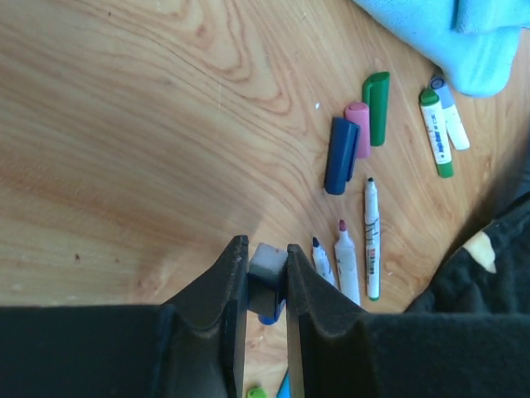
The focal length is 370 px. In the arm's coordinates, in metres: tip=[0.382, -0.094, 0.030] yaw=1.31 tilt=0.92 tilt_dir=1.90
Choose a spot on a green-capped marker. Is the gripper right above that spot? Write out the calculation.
Green-capped marker: at (429, 103)
Spot straight below the gripper: (231, 230)
Gap right in the image ≈ 0.174 m
Gap up in the image ≈ 0.040 m
Image right, in the arm's axes = (cos(yaw), sin(yaw)) = (cos(1.31), sin(1.31)) = (0.258, 0.966)
Image up, in the arm's axes = (-sin(yaw), cos(yaw)) = (-0.966, 0.258)
Move = gap right · image right + gap up · image up = 0.174 · (0.258, 0.966) + 0.040 · (-0.966, 0.258) = (0.006, 0.178) m
New position = tip + move = (0.382, -0.094) + (0.006, 0.178) = (0.388, 0.084) m
Length of the move = √(0.006² + 0.178²) = 0.178 m
Lined up (within 0.02 m)? 0.178 ≥ 0.02, so no
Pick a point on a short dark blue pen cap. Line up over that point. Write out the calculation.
Short dark blue pen cap: at (345, 133)
Spot straight below the gripper: (231, 230)
Gap right in the image ≈ 0.068 m
Gap up in the image ≈ 0.035 m
Image right, in the arm's axes = (cos(yaw), sin(yaw)) = (cos(1.31), sin(1.31)) = (0.258, 0.966)
Image up, in the arm's axes = (-sin(yaw), cos(yaw)) = (-0.966, 0.258)
Move = gap right · image right + gap up · image up = 0.068 · (0.258, 0.966) + 0.035 · (-0.966, 0.258) = (-0.016, 0.075) m
New position = tip + move = (0.382, -0.094) + (-0.016, 0.075) = (0.366, -0.019) m
Length of the move = √((-0.016)² + 0.075²) = 0.077 m
Lined up already (within 0.02 m)? 0.077 ≥ 0.02, so no
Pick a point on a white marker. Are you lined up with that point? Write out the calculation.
White marker: at (320, 257)
Spot straight below the gripper: (231, 230)
Gap right in the image ≈ 0.063 m
Gap up in the image ≈ -0.040 m
Image right, in the arm's axes = (cos(yaw), sin(yaw)) = (cos(1.31), sin(1.31)) = (0.258, 0.966)
Image up, in the arm's axes = (-sin(yaw), cos(yaw)) = (-0.966, 0.258)
Move = gap right · image right + gap up · image up = 0.063 · (0.258, 0.966) + (-0.040) · (-0.966, 0.258) = (0.055, 0.051) m
New position = tip + move = (0.382, -0.094) + (0.055, 0.051) = (0.437, -0.043) m
Length of the move = √(0.055² + 0.051²) = 0.075 m
Lined up (within 0.02 m)? 0.075 ≥ 0.02, so no
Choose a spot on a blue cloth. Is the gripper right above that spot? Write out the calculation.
Blue cloth: at (463, 21)
Spot straight below the gripper: (231, 230)
Gap right in the image ≈ 0.122 m
Gap up in the image ≈ 0.089 m
Image right, in the arm's axes = (cos(yaw), sin(yaw)) = (cos(1.31), sin(1.31)) = (0.258, 0.966)
Image up, in the arm's axes = (-sin(yaw), cos(yaw)) = (-0.966, 0.258)
Move = gap right · image right + gap up · image up = 0.122 · (0.258, 0.966) + 0.089 · (-0.966, 0.258) = (-0.054, 0.141) m
New position = tip + move = (0.382, -0.094) + (-0.054, 0.141) = (0.328, 0.047) m
Length of the move = √((-0.054)² + 0.141²) = 0.151 m
Lined up (within 0.02 m)? 0.151 ≥ 0.02, so no
